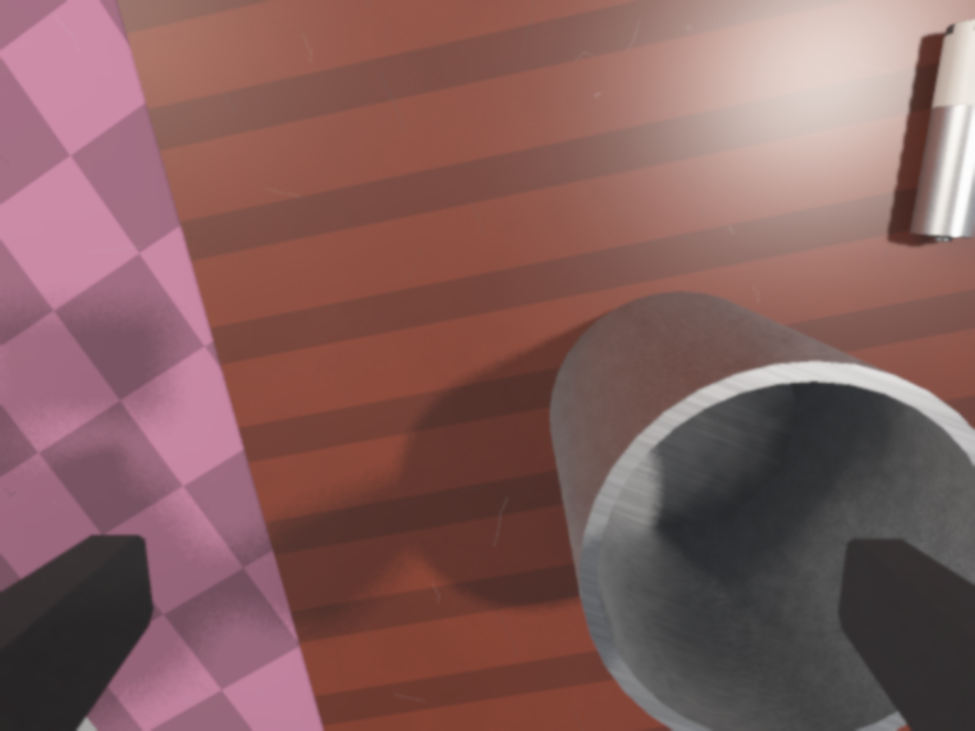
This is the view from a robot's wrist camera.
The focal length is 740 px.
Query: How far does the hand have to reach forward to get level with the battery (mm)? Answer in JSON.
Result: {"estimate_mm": 104}
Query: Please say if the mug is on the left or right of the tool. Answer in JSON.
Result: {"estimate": "right"}
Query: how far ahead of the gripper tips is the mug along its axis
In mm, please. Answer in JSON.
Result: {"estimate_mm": 109}
